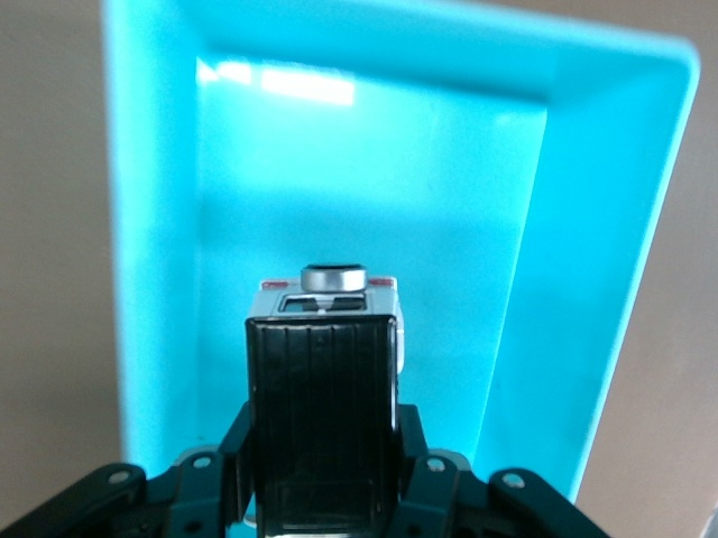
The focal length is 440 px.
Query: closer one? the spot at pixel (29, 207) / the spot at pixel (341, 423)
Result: The spot at pixel (341, 423) sits closer.
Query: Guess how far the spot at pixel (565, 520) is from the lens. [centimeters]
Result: Depth: 9.3 centimeters.
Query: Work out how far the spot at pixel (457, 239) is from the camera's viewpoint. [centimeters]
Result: Roughly 30.3 centimeters from the viewpoint.
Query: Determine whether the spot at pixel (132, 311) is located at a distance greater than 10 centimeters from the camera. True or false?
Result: true
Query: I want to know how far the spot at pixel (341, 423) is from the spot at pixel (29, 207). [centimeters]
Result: I'd say 24.4 centimeters.
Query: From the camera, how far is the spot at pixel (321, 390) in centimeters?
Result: It's about 13.0 centimeters away.
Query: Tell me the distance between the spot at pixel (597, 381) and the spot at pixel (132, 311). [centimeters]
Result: Around 23.7 centimeters, point to point.
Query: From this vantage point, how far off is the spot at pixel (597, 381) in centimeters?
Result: The depth is 23.6 centimeters.
